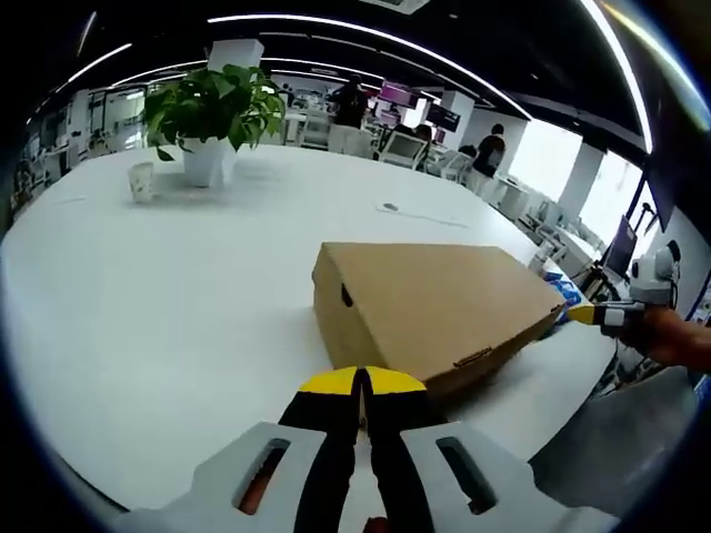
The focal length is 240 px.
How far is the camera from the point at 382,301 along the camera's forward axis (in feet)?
0.519

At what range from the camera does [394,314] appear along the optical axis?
15.0 centimetres

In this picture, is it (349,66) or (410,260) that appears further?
(349,66)

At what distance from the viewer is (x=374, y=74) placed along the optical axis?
4.775 meters

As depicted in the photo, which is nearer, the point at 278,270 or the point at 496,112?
the point at 278,270

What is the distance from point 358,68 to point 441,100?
8.317 feet

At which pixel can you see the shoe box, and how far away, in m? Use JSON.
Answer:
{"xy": [428, 312], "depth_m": 0.157}

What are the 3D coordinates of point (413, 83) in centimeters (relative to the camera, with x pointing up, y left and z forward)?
(534.1, -148.0, 530.8)

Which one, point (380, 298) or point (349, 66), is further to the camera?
point (349, 66)

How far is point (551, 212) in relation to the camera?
2.990 m

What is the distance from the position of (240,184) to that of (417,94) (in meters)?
3.430

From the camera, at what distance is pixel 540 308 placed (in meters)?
0.192

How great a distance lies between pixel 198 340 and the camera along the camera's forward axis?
0.617 feet

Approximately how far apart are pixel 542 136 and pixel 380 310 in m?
6.085

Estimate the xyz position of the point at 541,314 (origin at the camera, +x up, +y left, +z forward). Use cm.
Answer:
(-5.1, -17.9, 18.3)

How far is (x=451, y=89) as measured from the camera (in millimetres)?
4854

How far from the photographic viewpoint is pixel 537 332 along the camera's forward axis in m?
0.195

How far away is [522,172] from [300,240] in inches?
226.57
